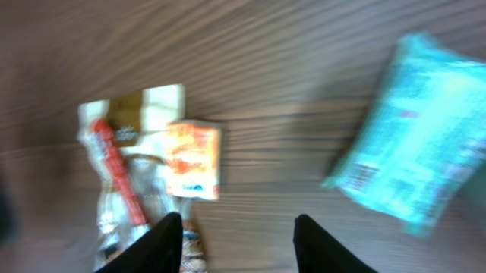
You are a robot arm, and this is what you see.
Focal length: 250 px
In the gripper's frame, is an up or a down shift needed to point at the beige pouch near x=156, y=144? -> Down
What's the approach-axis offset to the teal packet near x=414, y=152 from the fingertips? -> Around 7.9 cm
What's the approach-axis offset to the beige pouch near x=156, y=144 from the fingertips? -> Around 15.9 cm
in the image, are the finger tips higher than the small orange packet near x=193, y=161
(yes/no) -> No
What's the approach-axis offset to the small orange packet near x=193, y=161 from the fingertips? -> Around 12.9 cm
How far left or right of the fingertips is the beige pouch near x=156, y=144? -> 9.0 cm to the left
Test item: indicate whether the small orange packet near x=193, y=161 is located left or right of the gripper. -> Left
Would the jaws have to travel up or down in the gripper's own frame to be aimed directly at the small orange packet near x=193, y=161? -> Down
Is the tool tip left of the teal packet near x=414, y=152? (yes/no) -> Yes
